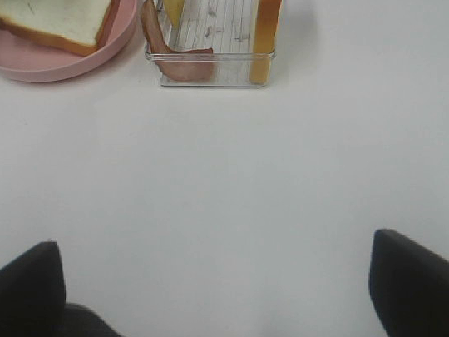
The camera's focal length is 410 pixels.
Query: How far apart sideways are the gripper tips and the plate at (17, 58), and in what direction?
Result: 21.4 centimeters to the left
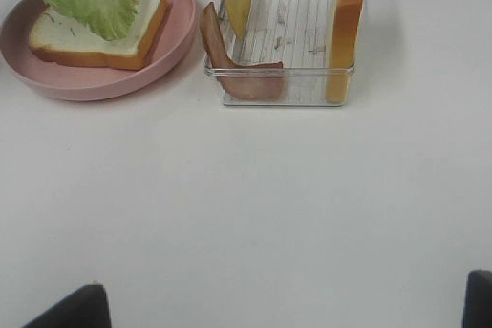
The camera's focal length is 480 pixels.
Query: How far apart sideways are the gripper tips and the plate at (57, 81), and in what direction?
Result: 21.2 centimeters to the left
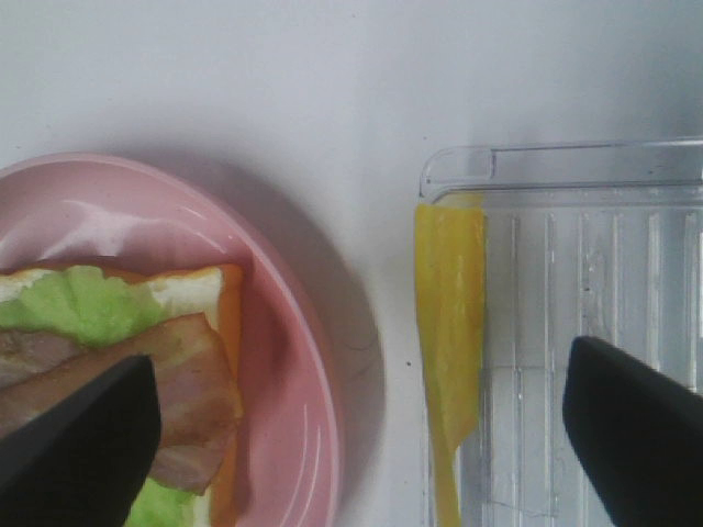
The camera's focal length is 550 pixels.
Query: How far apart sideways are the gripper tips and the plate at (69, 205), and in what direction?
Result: 11.1 centimeters to the left
